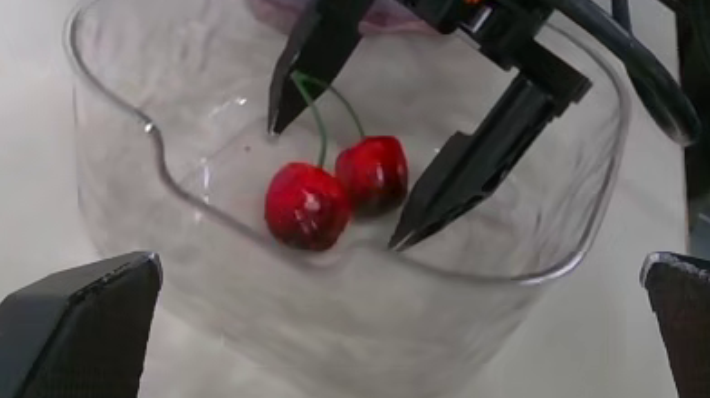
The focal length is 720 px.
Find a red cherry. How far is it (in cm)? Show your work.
Pixel: (307, 203)
Edge pixels: (268, 189), (345, 227)
Span in the image = √((345 - 268)² + (227 - 189)²) = 86 px
Real span ≈ 3.1 cm
Distance = focal length × real span / span in the image = 720 × 3.1 / 86 = 26.0 cm
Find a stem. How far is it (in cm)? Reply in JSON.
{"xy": [294, 76], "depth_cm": 27.9}
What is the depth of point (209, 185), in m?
0.27
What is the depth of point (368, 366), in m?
0.23
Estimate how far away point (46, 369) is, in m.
0.07
